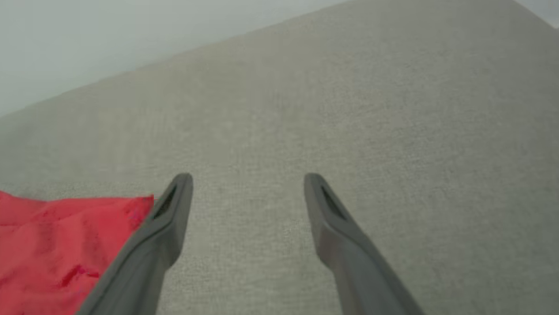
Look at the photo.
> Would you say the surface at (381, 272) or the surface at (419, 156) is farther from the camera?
The surface at (419, 156).
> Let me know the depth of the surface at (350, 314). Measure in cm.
7.0 cm.
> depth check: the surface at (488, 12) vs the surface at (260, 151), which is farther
The surface at (488, 12).
